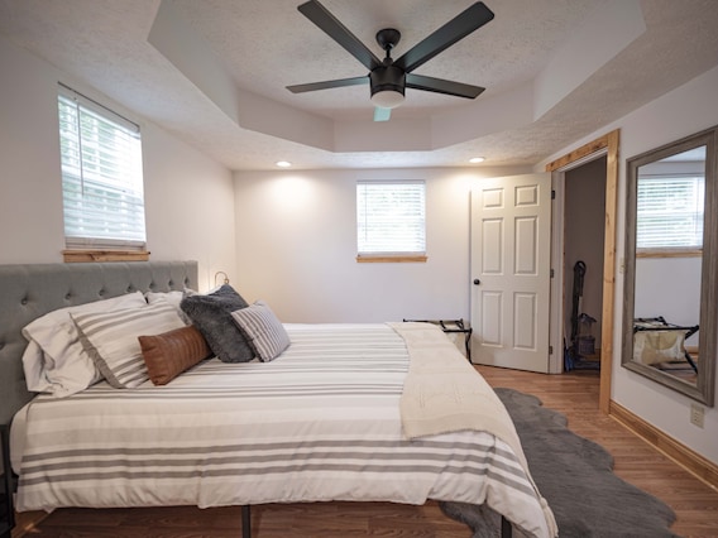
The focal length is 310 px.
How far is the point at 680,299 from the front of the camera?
5.85 ft

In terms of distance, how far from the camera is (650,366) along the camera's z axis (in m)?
2.00

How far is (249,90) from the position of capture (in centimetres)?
241

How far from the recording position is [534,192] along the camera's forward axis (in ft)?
10.2

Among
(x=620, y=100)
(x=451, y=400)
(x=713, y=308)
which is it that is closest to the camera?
(x=451, y=400)

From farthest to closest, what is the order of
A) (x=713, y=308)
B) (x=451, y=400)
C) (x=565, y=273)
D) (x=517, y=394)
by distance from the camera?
(x=565, y=273), (x=517, y=394), (x=713, y=308), (x=451, y=400)

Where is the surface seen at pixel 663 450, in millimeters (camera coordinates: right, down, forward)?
(1914, 1139, 1849)

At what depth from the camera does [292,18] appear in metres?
1.67

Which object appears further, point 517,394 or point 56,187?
point 517,394

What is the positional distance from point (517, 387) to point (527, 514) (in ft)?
6.69

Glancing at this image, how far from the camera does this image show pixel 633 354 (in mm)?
2126

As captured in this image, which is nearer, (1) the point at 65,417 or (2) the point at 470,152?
(1) the point at 65,417

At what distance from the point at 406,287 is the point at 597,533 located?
8.23 ft

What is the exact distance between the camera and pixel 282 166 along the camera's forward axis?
3.40 metres

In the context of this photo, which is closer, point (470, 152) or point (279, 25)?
point (279, 25)

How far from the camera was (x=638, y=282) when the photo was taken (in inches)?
81.8

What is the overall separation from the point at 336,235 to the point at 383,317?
1.11m

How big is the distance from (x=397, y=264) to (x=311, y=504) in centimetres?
247

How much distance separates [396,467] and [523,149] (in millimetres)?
2965

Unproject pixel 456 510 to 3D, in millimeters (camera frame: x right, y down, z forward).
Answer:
(473, 1155, 1454)

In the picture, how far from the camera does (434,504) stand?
1.53 m

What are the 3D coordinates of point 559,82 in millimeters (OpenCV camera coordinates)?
(1299, -1202, 1932)

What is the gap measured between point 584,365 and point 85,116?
4727mm
